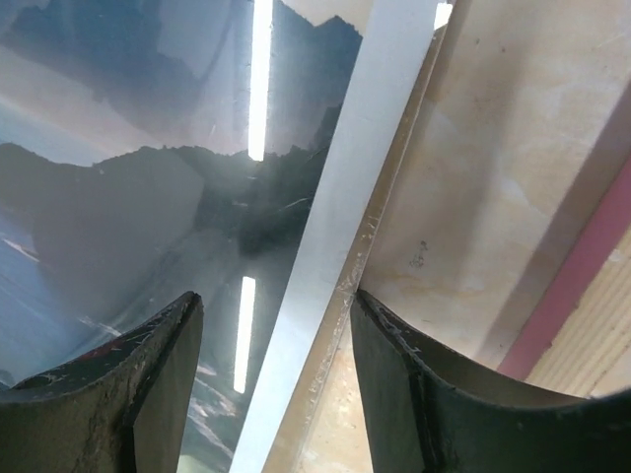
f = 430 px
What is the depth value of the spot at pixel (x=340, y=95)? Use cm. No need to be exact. Its depth is about 12 cm.
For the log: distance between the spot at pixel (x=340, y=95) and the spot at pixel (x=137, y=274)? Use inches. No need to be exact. My estimate is 5 in.
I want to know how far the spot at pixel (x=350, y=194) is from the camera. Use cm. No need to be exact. Roughly 13 cm.
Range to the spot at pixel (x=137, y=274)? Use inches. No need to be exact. It's 7 in away.
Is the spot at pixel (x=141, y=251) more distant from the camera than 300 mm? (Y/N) N
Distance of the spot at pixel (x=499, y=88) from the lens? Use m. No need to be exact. Depth: 0.10 m.
